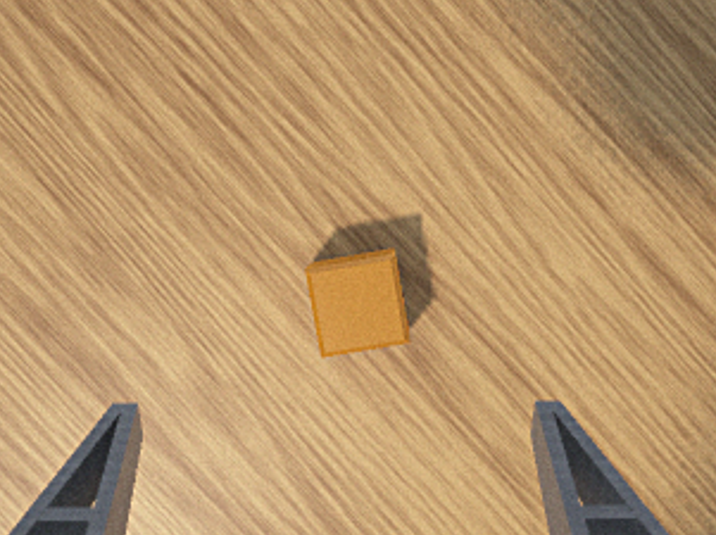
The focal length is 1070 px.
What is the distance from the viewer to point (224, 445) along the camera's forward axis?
318mm

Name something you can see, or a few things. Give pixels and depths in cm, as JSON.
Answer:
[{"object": "cube", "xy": [358, 303], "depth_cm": 28.8}]

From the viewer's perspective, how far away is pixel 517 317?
31.1 cm

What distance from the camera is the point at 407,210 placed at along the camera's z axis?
310 mm

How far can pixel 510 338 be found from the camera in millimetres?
312

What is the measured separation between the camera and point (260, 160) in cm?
31.0

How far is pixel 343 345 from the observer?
11.38 inches

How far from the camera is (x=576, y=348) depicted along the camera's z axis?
312mm
